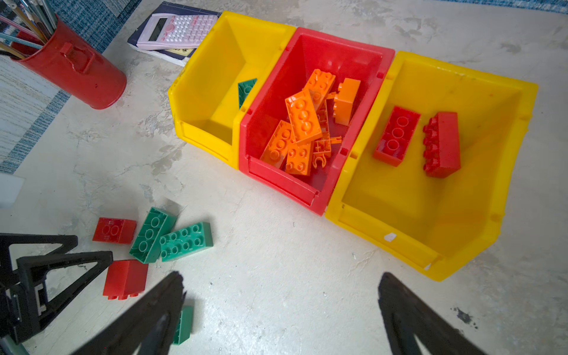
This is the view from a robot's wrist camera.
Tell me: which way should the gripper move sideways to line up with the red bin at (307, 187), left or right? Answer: right
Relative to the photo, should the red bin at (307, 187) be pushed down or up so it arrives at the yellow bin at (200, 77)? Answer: up
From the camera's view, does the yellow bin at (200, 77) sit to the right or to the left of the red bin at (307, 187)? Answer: left
